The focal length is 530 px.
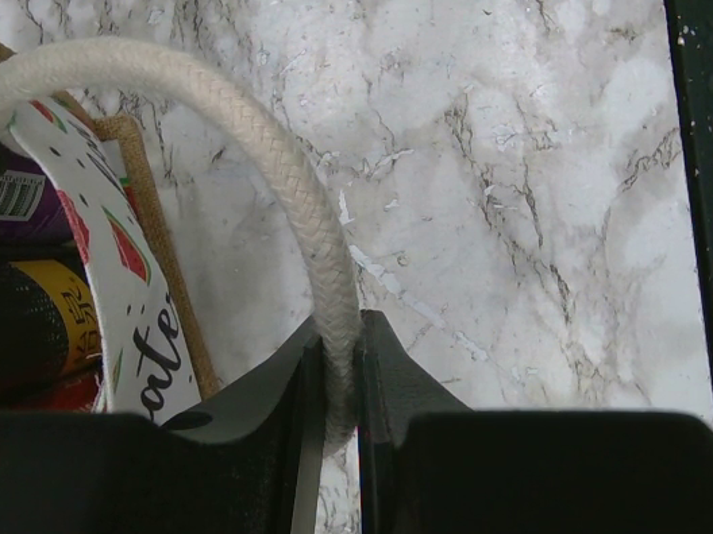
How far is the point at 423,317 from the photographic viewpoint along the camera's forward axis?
0.896ft

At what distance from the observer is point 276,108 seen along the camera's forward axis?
0.288 m

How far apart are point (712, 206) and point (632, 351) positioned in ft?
0.273

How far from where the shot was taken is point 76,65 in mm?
113

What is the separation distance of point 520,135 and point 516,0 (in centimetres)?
7.3

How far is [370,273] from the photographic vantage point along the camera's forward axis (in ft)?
0.910

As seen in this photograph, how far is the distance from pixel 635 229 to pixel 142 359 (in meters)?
0.234

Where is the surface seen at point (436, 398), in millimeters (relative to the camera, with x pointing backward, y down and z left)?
(-85, 21, -13)

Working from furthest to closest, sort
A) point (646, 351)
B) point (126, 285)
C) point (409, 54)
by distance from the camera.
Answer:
1. point (409, 54)
2. point (646, 351)
3. point (126, 285)

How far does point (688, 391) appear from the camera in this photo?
25.6cm

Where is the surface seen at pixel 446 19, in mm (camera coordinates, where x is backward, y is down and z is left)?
(-279, -133, -48)

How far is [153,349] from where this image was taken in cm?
17.5

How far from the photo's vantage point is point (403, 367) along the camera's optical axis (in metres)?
0.101

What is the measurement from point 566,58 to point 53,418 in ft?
0.964

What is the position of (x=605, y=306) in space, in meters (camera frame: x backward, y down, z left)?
(-0.262, 0.020, -0.125)

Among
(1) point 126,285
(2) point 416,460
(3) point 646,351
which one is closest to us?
(2) point 416,460

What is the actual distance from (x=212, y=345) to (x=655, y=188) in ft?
0.801

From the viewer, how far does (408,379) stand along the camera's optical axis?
3.71 inches

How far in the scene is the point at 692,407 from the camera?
10.05 inches

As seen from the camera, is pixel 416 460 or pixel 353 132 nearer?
pixel 416 460

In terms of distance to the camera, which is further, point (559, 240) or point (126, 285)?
point (559, 240)

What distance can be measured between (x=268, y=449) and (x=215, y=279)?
0.771 ft

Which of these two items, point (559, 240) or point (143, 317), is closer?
point (143, 317)
